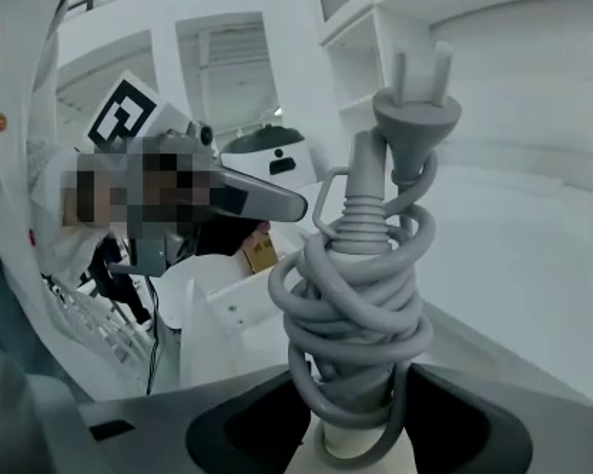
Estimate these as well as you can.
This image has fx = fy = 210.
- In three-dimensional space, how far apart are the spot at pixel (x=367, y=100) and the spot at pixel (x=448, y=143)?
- roughly 29.6cm
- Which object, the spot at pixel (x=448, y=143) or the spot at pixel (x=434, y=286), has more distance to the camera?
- the spot at pixel (x=448, y=143)
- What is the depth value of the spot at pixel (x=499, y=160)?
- roughly 41.3cm
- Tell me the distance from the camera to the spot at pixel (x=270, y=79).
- roughly 346.7cm
